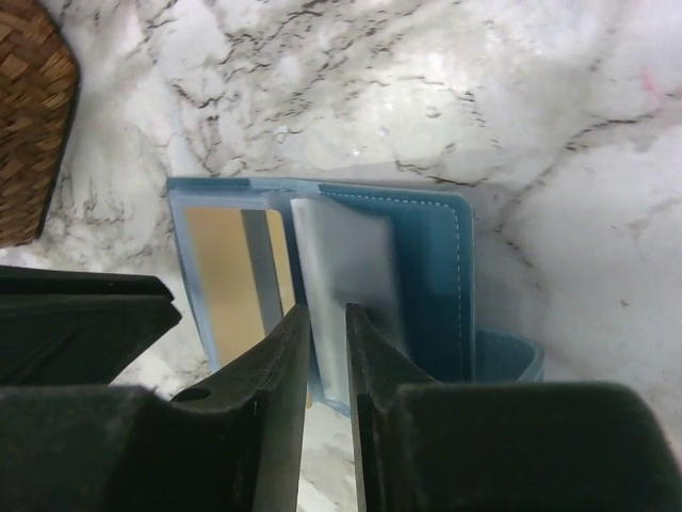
Prompt: How much do the fingers need to go left or right to get in line with the card holder at 424,239?
Response: right 3.1 cm

Prompt: Tell me the along-axis distance from the gripper's tips to the card holder at 424,239.
Response: 0.6 cm

